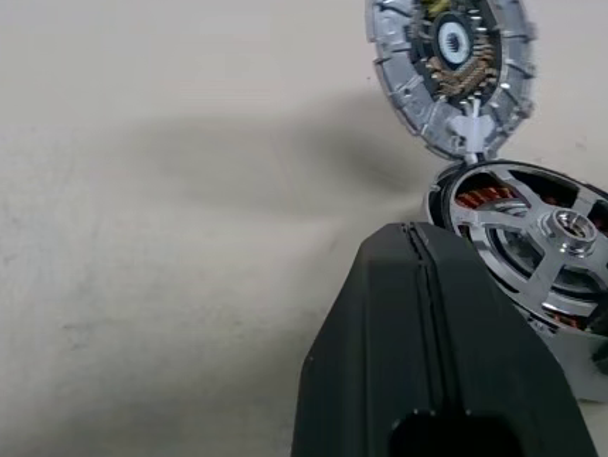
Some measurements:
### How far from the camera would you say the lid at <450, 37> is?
~19.1cm

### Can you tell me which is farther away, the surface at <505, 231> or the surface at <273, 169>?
the surface at <273, 169>

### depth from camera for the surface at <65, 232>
~19.6cm

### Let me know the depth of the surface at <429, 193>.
~16.9cm

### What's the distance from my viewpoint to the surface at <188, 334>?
~16.7cm

